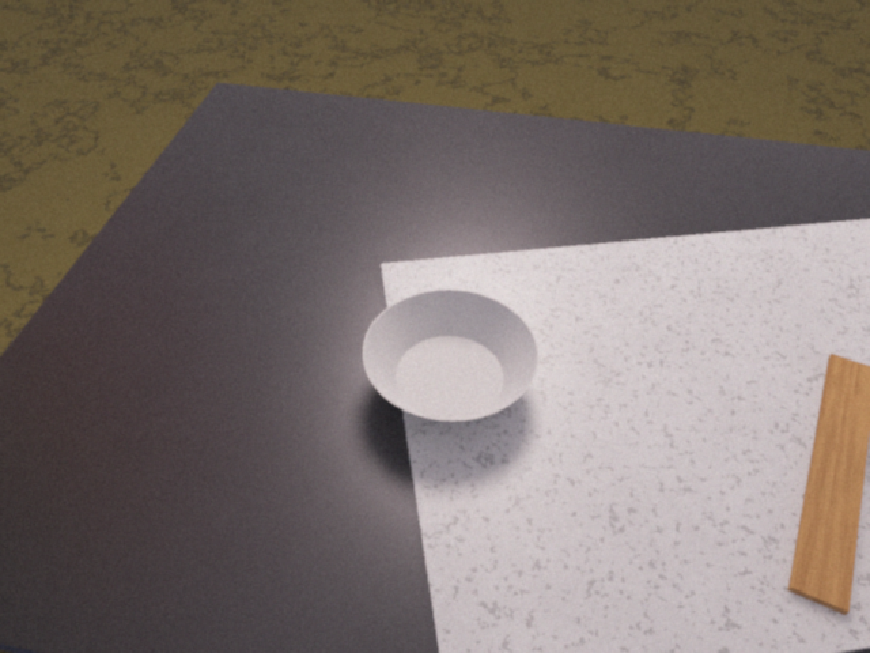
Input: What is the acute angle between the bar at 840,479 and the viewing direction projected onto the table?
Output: Roughly 26 degrees.
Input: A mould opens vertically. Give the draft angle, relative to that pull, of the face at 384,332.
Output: Roughly 36 degrees.
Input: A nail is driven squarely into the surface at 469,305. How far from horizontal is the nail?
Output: Roughly 36 degrees.
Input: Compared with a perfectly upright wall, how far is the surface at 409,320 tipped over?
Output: Roughly 37 degrees.
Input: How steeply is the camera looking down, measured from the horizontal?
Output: Roughly 46 degrees.
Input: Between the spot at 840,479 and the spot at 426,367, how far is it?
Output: Roughly 10 inches.
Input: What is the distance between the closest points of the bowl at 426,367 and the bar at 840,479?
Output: Roughly 7 inches.
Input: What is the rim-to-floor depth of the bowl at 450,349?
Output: Roughly 1 inch.
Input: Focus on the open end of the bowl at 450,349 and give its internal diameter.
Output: Roughly 4 inches.
